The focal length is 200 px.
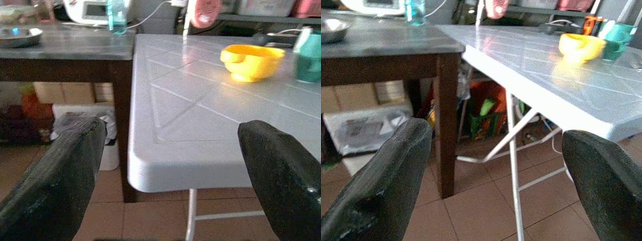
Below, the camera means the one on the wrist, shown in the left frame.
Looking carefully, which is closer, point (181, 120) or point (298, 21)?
point (181, 120)

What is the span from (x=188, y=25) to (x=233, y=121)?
0.671m

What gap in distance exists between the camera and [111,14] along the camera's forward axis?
2.427 ft

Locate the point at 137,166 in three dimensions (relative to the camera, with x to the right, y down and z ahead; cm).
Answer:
(-2.2, 4.7, 19.7)

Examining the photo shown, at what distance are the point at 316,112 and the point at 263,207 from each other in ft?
0.806

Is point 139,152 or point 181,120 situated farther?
point 181,120

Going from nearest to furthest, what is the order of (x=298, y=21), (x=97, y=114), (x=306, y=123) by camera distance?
(x=306, y=123) → (x=298, y=21) → (x=97, y=114)

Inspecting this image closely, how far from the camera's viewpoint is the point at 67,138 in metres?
0.075

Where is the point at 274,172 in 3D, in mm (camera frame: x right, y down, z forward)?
(41, 19, 71)

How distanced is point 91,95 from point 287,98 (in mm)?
1013

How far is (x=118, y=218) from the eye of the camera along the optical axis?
0.888 m

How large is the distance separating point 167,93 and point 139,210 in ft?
2.518

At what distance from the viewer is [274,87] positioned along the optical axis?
0.329 m

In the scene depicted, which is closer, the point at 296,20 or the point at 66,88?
the point at 296,20

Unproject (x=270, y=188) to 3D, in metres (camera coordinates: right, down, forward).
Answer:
(0.041, 0.026, 0.074)

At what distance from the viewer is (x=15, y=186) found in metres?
0.057

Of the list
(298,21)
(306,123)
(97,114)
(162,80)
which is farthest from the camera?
(97,114)

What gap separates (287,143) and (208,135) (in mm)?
143

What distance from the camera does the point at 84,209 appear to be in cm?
7.7

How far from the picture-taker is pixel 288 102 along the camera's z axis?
0.936 ft

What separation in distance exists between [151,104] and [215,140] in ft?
0.345

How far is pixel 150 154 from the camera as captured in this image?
195mm

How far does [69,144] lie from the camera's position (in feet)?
0.233
